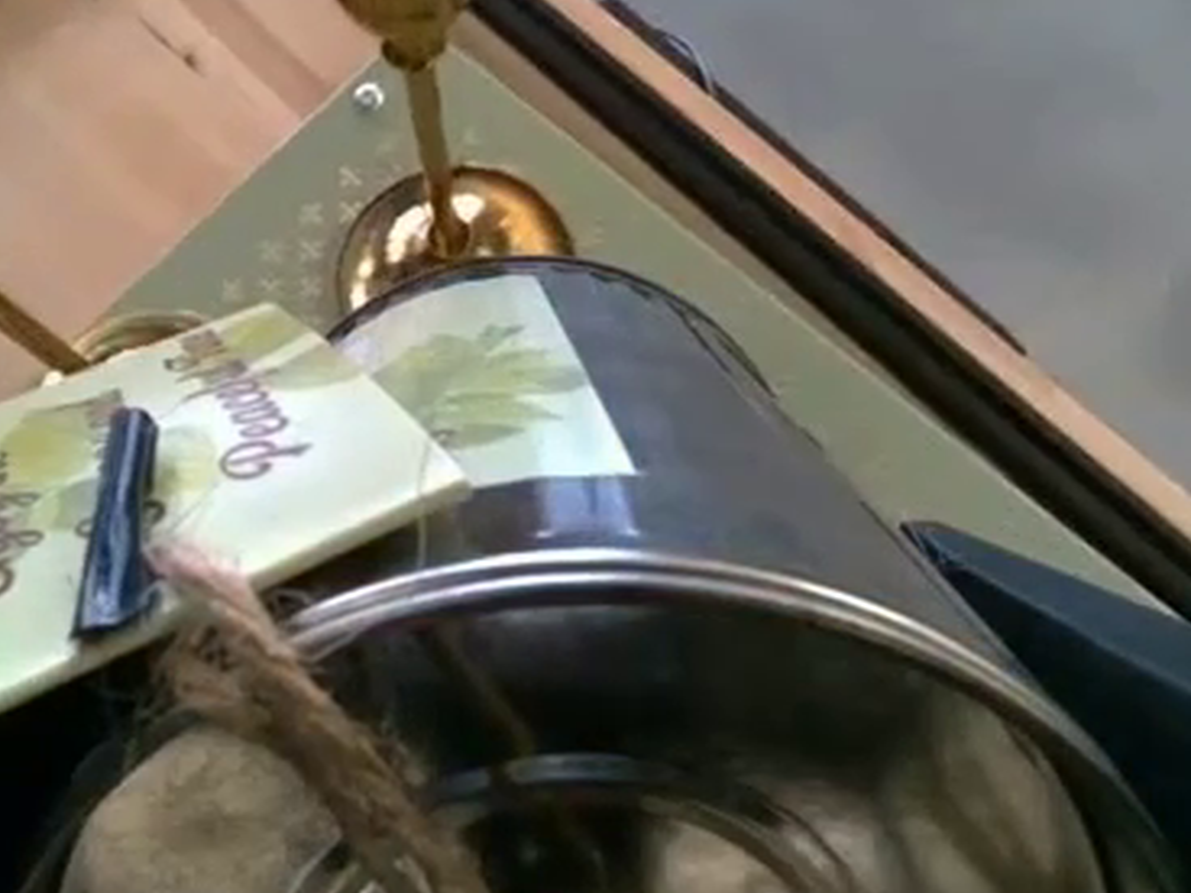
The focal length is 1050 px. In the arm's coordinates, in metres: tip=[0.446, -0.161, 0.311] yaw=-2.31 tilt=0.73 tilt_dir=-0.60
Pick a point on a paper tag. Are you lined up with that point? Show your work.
Paper tag: pixel (160, 516)
Spot straight below the gripper: (587, 722)
Error right in the image ≈ -0.026 m
Error up in the image ≈ -0.004 m
Image right, in the arm's axes = (cos(yaw), sin(yaw)) = (cos(-2.31), sin(-2.31)) = (-0.674, -0.739)
Image up, in the arm's axes = (-sin(yaw), cos(yaw)) = (0.739, -0.674)
Move = error right * image right + error up * image up = -0.026 * (-0.674, -0.739) + (-0.004) * (0.739, -0.674) = (0.015, 0.022) m
Target = tip + move = (0.446, -0.161) + (0.015, 0.022) = (0.461, -0.139) m
Length of the move = sqrt(0.015^2 + 0.022^2) = 0.027 m
Lined up (within 0.02 m)? 0.027 >= 0.02, so no
